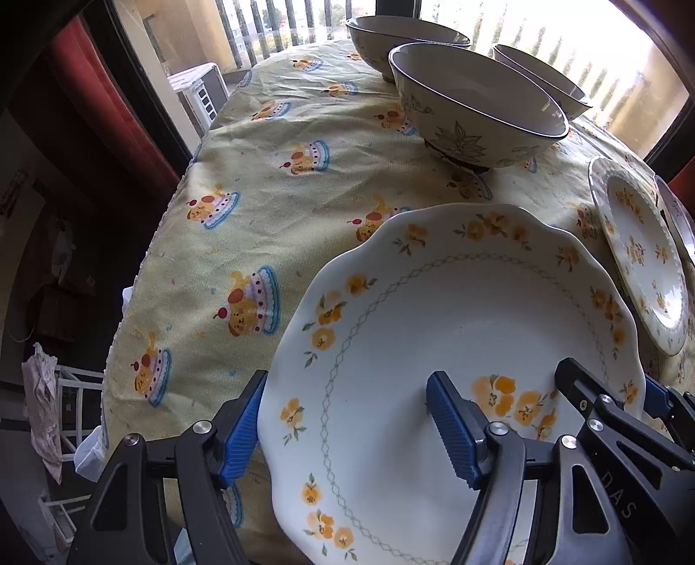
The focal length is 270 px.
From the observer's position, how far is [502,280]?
130mm

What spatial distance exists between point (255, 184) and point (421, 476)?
204 millimetres

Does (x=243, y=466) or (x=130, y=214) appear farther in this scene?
(x=130, y=214)

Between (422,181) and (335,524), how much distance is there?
0.647ft

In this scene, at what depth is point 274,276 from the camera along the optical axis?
140 millimetres

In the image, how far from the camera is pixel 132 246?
2.164 ft

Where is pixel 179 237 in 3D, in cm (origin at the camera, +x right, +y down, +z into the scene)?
(-11.2, -4.4, 14.6)

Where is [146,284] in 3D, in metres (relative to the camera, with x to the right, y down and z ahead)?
(-0.133, -0.013, 0.137)

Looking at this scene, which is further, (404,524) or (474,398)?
(474,398)

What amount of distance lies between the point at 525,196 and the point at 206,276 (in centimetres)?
23.1

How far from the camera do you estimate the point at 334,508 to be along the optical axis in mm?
87

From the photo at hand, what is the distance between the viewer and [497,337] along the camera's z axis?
0.418 ft

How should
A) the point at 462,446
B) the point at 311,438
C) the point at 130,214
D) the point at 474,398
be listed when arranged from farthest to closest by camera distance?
the point at 130,214
the point at 474,398
the point at 311,438
the point at 462,446

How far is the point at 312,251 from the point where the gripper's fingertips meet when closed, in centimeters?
6.8

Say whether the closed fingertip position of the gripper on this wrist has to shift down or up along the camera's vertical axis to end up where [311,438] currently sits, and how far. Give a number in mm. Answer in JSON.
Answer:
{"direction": "down", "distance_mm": 20}

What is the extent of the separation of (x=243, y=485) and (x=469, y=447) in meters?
0.11

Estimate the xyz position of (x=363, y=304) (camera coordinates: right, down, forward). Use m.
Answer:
(0.006, 0.000, 0.117)

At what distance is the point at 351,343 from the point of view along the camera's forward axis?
11.5 cm

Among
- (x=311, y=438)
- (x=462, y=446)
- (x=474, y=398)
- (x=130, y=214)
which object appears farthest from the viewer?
(x=130, y=214)

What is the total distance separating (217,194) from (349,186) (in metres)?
0.09

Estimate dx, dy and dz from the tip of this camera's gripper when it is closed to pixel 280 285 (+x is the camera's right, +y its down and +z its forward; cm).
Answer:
(-3.7, -4.4, 0.8)

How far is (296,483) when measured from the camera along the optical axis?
0.08 metres

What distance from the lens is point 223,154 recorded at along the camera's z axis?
0.17 meters

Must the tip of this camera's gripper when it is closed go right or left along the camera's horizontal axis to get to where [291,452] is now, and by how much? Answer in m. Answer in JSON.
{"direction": "left", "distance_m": 0.022}

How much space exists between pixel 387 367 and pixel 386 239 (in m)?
0.06

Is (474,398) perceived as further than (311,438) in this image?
Yes

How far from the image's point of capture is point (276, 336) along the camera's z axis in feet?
0.43
